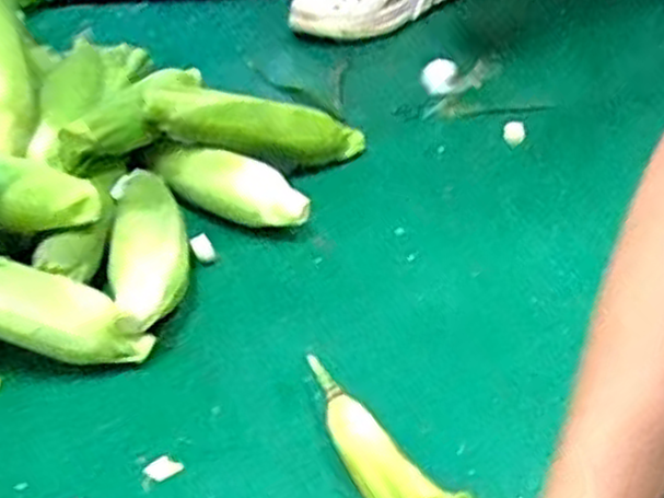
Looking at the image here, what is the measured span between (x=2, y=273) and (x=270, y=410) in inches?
8.57

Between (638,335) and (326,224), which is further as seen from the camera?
(326,224)

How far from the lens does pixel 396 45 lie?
1139mm

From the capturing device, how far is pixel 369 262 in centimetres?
76.3

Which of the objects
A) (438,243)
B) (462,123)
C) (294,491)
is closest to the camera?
(294,491)

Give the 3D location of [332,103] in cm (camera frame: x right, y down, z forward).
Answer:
(0.2, -16.5, 101.5)

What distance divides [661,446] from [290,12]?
1012 millimetres

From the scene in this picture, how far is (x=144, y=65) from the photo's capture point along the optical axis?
96.2 centimetres

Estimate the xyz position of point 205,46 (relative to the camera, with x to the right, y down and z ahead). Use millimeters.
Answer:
(-172, -277, 1248)

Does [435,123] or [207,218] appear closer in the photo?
[207,218]

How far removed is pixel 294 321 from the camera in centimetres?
69.6

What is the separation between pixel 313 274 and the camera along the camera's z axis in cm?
75.4

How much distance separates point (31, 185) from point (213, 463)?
284mm

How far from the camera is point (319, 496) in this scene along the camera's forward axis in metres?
0.551

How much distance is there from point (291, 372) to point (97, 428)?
14.2cm

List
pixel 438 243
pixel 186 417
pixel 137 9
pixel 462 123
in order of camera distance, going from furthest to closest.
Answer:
pixel 137 9 → pixel 462 123 → pixel 438 243 → pixel 186 417

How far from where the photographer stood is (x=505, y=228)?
31.06 inches

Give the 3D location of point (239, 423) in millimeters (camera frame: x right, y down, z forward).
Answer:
(-66, 124, 613)

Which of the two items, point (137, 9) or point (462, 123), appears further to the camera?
point (137, 9)

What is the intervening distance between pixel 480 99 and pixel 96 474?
2.058 ft

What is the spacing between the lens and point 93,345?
0.646 metres

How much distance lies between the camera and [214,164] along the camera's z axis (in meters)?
0.832

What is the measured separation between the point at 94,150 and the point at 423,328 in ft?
1.086
